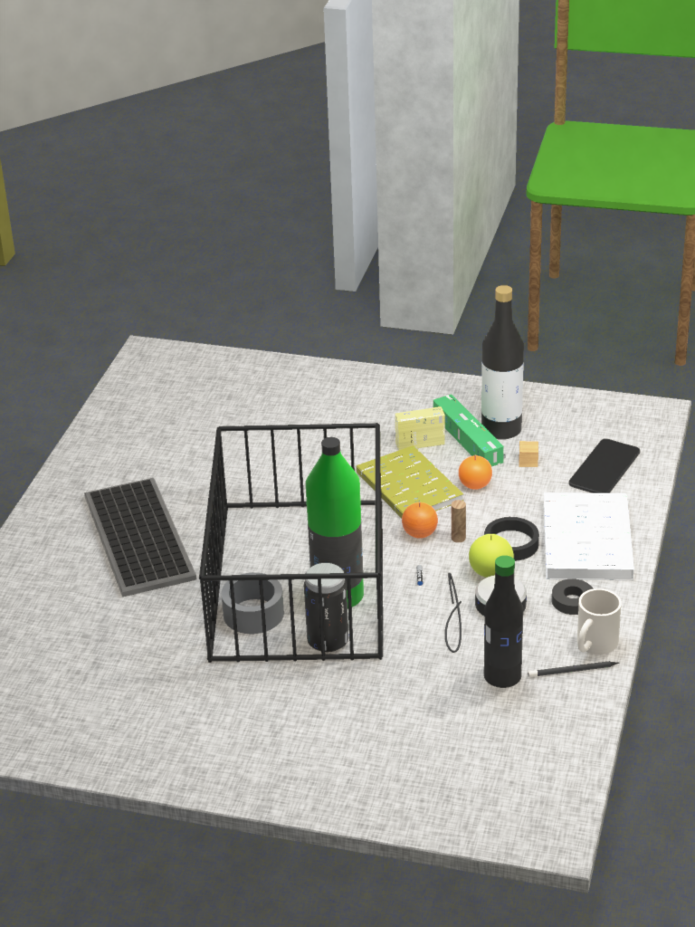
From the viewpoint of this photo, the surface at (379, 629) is 9.9 feet away.
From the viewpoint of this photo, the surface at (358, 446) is 11.6 feet away.
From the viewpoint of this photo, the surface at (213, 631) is 10.2 feet away.
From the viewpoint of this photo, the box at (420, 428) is 11.5 feet away.
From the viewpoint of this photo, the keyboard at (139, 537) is 10.8 feet away.
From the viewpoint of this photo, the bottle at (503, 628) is 9.6 feet away.
